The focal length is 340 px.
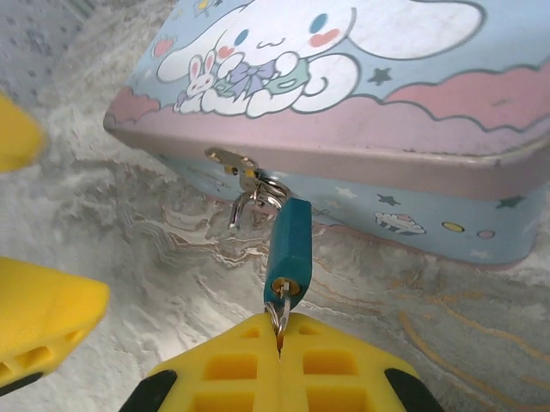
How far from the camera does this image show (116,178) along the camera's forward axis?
285 mm

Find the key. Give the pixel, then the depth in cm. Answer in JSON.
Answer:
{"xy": [285, 302], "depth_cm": 8.7}

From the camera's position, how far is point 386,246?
0.459 feet

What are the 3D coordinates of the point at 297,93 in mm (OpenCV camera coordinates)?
(6, -33, 97)

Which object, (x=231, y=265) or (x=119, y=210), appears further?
(x=119, y=210)

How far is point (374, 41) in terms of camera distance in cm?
9.0

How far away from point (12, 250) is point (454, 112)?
396mm

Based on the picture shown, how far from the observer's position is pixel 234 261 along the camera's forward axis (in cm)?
17.8

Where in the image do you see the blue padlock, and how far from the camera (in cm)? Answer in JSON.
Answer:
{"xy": [288, 247], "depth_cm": 8.5}

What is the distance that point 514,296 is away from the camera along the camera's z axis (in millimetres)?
110

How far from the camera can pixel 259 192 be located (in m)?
0.133

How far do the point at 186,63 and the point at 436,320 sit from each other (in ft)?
0.460

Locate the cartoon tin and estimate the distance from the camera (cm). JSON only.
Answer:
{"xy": [361, 146], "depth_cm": 7.9}

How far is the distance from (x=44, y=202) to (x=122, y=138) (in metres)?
0.249

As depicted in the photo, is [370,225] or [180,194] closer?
[370,225]

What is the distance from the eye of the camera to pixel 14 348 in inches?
4.47

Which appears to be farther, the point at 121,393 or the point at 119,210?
the point at 119,210

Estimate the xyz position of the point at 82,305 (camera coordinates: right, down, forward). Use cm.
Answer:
(-7.4, 3.8, 12.7)

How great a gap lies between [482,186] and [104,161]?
318 millimetres

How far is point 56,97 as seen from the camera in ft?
1.619
